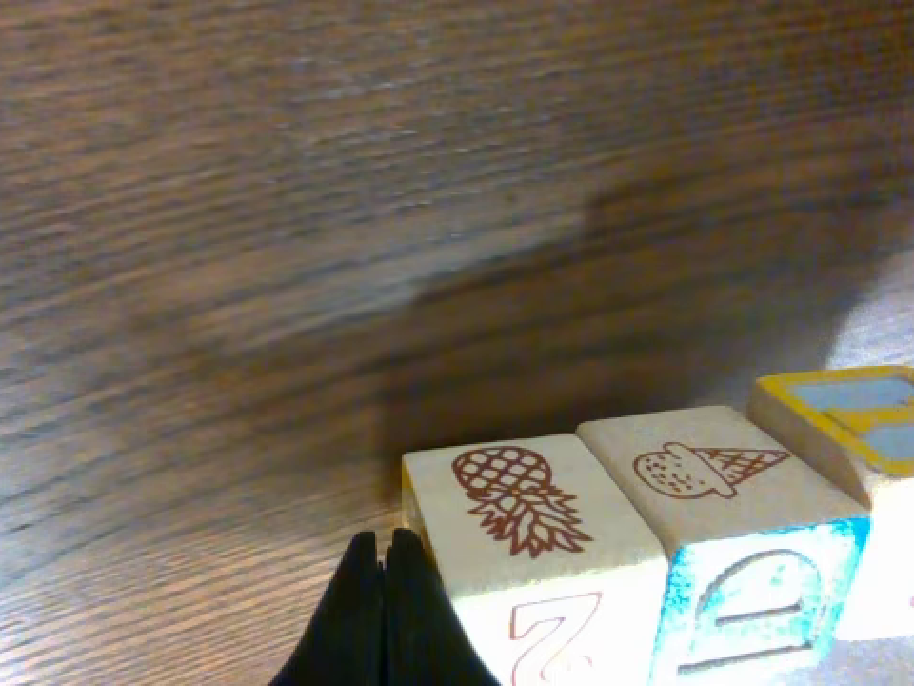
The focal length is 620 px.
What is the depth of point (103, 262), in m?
0.076
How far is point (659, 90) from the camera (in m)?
0.093
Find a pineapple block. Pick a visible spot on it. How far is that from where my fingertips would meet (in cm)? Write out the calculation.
Where the fingertips would meet: at (386, 563), depth ≈ 9.5 cm
Pineapple block: at (545, 549), depth ≈ 8.2 cm
Ahead = object depth - fingertip depth = 8.2 - 9.5 = -1.3 cm
Right of the fingertips ≈ 2.1 cm
Down from the fingertips ≈ -0.6 cm
Distance = √(ahead² + right² + down²) = √((-1.3)² + 2.1² + (-0.6)²) = 2.5 cm
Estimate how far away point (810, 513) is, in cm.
8.4
